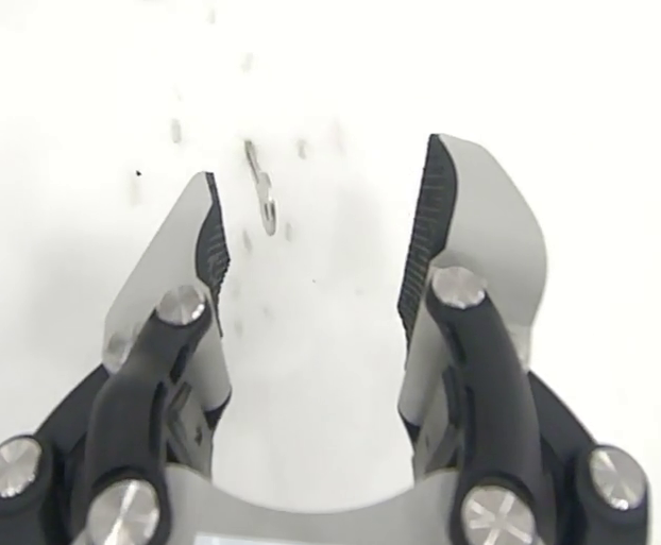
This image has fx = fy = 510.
**Question:** Please determine how far apart the key at [260, 186] and the spot at pixel [387, 491] are.
[A] 2.5 cm
[B] 5.2 cm
[C] 10.7 cm
**Answer:** [C]

**Question:** Depth estimate for the spot at pixel [387, 491], please.
[A] 12.4 cm
[B] 18.0 cm
[C] 37.7 cm
[D] 26.0 cm
**Answer:** [B]

**Question:** How much distance separates the camera from the key at [260, 186]?
[A] 16.7 cm
[B] 7.8 cm
[C] 35.4 cm
**Answer:** [A]

**Question:** In the actual world, the spot at pixel [459, 124] is how far from the spot at pixel [105, 218]?
[A] 36.1 cm
[B] 12.5 cm
[C] 21.3 cm
**Answer:** [B]

